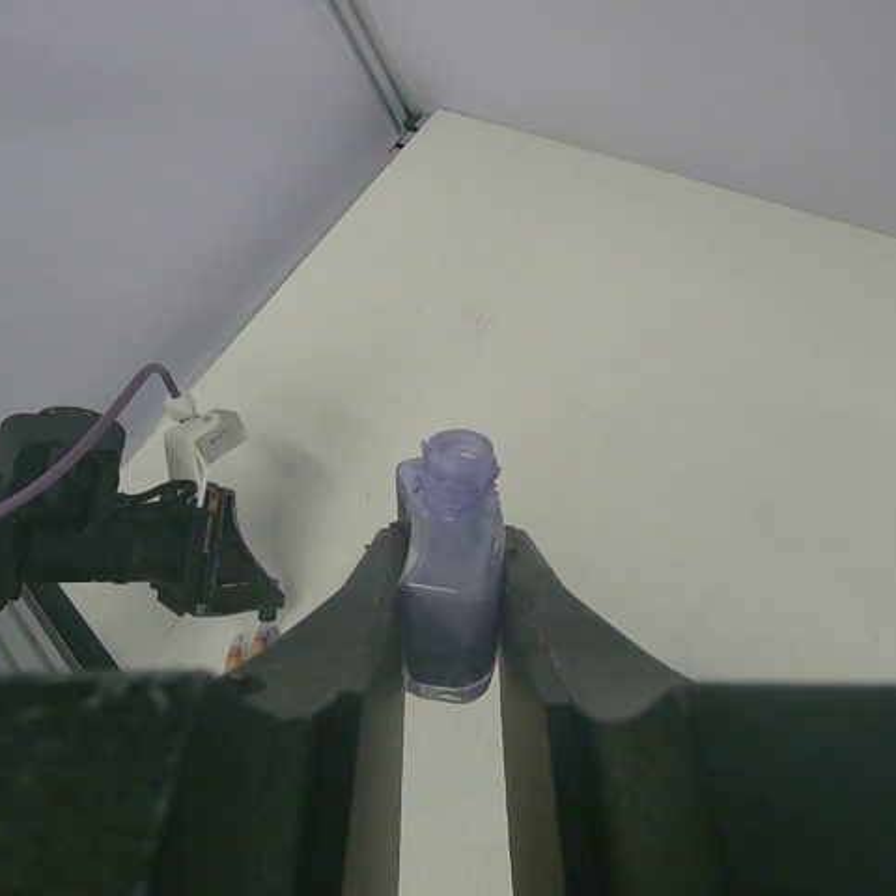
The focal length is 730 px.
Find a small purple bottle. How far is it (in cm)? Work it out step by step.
Location: (450, 583)
Edge pixels: (448, 432), (456, 700)
Apparent size = sqrt((456 - 448)^2 + (700 - 432)^2) = 268 px
True size: about 4.7 cm
Depth = focal length * true size / apparent size = 730 * 4.7 / 268 = 12.8 cm
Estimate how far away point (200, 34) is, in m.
0.738
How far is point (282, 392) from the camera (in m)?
0.772
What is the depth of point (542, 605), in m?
0.100
